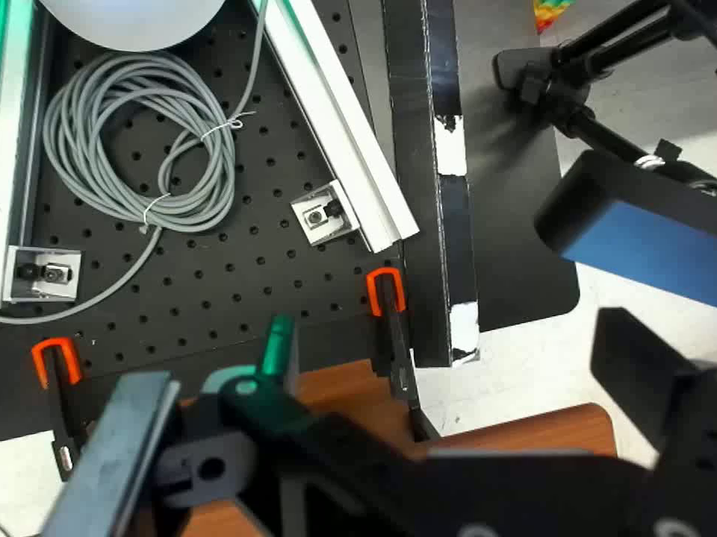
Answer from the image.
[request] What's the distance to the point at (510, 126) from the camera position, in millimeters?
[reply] Somewhere near 486 mm.
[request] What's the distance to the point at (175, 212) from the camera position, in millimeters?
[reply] Somewhere near 428 mm.
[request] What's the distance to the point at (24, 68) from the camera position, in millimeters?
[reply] Somewhere near 410 mm.
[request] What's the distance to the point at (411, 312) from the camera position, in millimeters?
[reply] Somewhere near 475 mm.
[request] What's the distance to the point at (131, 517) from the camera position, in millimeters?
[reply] Somewhere near 79 mm.
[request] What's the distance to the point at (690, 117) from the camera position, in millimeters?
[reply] Somewhere near 1282 mm.
